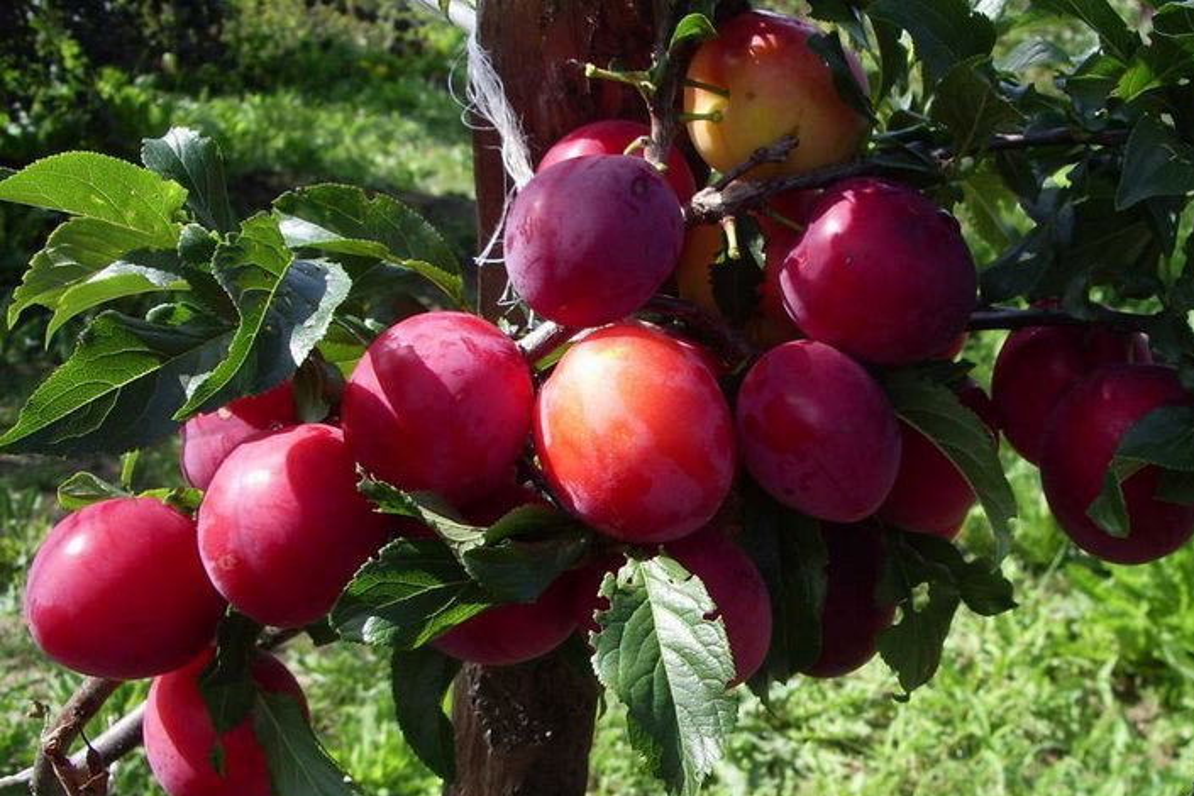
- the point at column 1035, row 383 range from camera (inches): 19.1
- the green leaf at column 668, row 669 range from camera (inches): 16.6
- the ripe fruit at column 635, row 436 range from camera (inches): 16.2
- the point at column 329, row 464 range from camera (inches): 17.1
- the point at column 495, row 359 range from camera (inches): 16.8
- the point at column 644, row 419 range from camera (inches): 16.3
